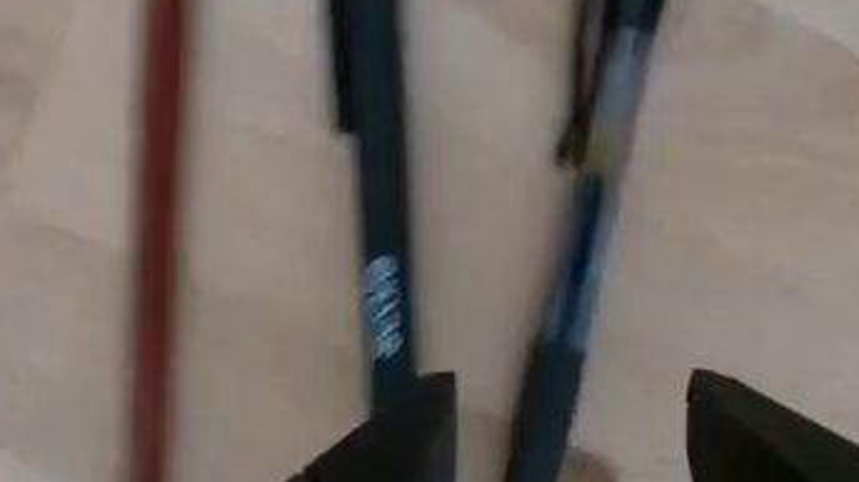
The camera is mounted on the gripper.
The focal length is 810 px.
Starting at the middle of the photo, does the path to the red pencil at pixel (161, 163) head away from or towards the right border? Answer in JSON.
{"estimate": "away from"}
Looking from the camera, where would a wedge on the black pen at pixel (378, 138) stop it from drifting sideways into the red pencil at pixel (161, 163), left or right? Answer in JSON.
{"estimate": "left"}
